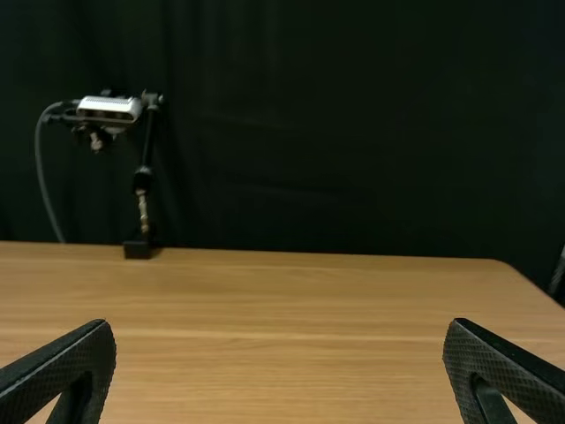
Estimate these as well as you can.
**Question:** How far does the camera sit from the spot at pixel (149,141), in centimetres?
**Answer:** Roughly 66.0 centimetres.

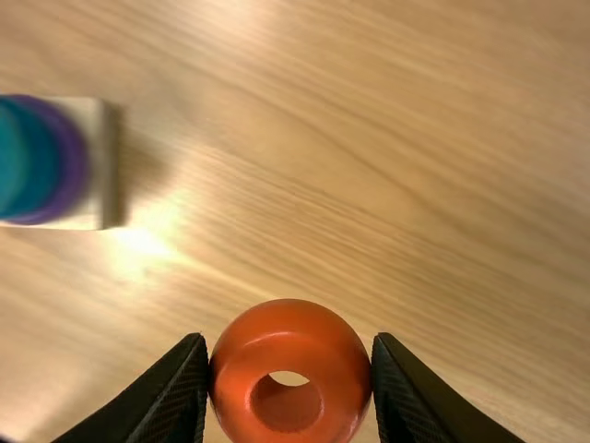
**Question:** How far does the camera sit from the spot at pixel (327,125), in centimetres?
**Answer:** Roughly 23.0 centimetres.

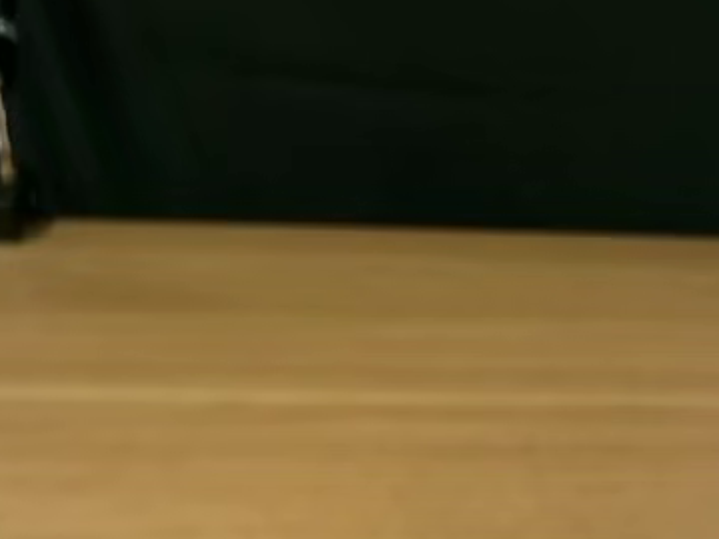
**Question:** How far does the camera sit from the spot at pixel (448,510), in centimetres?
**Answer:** Roughly 35.6 centimetres.

